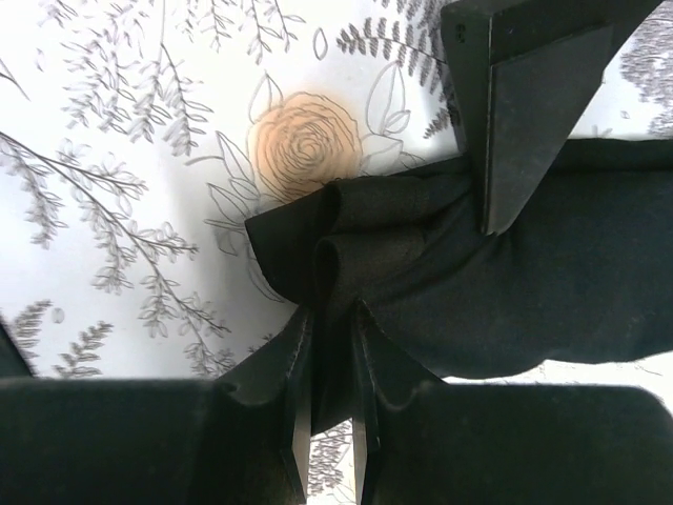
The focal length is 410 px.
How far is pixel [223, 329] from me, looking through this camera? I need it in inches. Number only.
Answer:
6.0
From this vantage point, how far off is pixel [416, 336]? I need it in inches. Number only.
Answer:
6.1
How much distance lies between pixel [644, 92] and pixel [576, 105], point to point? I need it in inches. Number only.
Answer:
2.4
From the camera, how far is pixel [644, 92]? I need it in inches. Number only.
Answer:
6.9
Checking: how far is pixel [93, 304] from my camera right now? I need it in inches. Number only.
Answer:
5.5
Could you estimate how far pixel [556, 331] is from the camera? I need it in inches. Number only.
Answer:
6.8
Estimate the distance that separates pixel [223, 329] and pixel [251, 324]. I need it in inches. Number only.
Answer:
0.4
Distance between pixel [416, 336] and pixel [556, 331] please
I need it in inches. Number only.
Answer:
2.6
